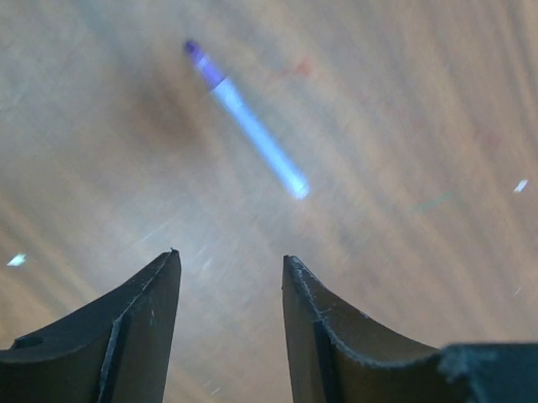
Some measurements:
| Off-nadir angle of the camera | 24° |
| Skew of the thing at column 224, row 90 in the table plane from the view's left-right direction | 53° |
